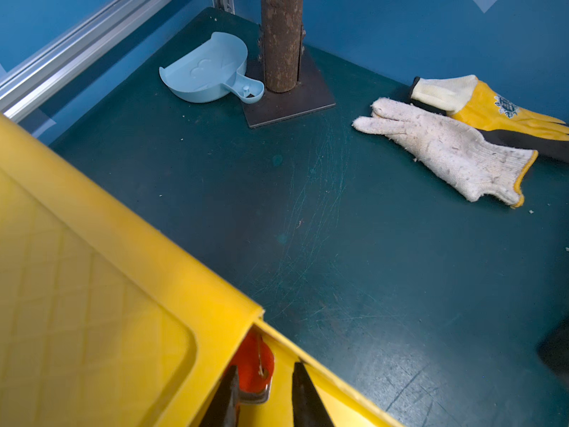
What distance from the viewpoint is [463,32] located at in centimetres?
39.5

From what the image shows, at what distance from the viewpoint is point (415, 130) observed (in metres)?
0.35

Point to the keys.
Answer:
(255,364)

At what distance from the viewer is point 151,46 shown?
40.6 centimetres

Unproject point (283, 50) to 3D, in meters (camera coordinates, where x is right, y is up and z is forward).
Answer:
(-0.004, 0.201, 0.328)

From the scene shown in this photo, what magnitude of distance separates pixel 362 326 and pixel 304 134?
25.2cm

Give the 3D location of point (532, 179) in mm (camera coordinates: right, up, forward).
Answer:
(335, 42, 354)

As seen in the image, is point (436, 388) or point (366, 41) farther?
point (366, 41)

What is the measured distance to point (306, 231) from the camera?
302 mm

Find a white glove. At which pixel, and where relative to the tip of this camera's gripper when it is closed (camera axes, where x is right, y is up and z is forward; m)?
(446, 148), offset (0.219, 0.135, 0.247)

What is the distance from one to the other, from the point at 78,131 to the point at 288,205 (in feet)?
1.10

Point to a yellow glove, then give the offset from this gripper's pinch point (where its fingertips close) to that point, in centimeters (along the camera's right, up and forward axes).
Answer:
(505,114), offset (31.3, 18.3, 27.3)

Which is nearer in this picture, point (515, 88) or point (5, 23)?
point (5, 23)

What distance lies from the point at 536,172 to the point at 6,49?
69.4 centimetres

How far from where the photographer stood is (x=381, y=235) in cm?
30.8

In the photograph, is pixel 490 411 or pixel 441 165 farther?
pixel 441 165

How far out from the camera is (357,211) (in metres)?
0.32

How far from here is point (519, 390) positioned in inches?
9.88

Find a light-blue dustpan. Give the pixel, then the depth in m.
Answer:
(206, 70), 0.392 m

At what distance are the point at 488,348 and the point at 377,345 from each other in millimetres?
119

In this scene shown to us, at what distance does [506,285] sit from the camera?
0.29 meters
